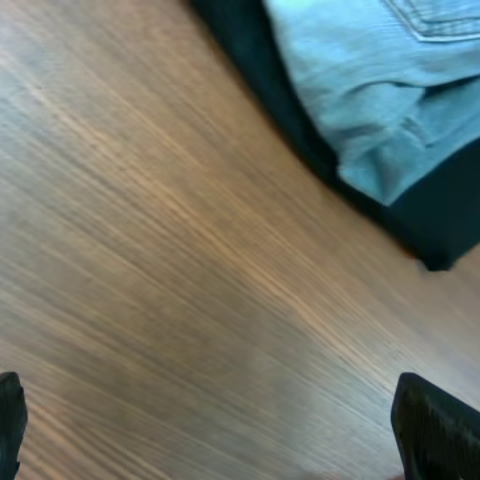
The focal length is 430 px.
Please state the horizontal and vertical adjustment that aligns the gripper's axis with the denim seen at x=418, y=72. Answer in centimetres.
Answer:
The gripper should go 10.0cm right and 5.4cm up.
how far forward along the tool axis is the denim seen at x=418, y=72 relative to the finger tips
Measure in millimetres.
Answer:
I'd say 153mm.
